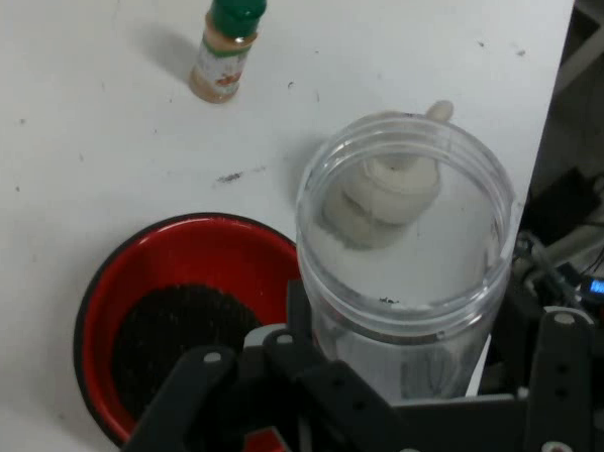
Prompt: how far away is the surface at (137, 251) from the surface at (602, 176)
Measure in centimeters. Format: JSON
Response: {"value_cm": 128.5}

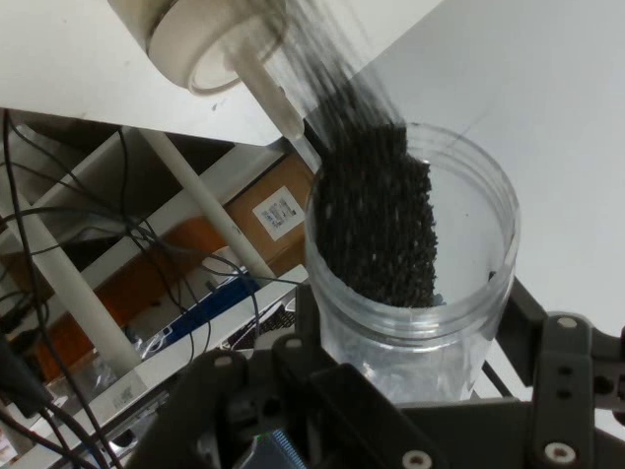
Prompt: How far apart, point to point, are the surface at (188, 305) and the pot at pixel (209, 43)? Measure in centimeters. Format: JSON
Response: {"value_cm": 108.3}

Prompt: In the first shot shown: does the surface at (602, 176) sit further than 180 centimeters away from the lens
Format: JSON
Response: {"value": false}

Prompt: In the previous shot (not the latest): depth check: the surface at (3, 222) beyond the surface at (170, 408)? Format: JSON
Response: {"value": true}

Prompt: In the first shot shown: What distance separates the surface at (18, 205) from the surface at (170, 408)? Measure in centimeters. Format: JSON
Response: {"value_cm": 32.3}

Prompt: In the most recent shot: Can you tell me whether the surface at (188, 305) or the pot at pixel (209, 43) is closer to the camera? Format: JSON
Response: {"value": "pot at pixel (209, 43)"}

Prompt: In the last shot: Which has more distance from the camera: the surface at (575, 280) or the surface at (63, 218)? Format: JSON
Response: {"value": "surface at (63, 218)"}

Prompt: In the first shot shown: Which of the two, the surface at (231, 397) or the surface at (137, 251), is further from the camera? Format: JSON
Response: {"value": "surface at (137, 251)"}

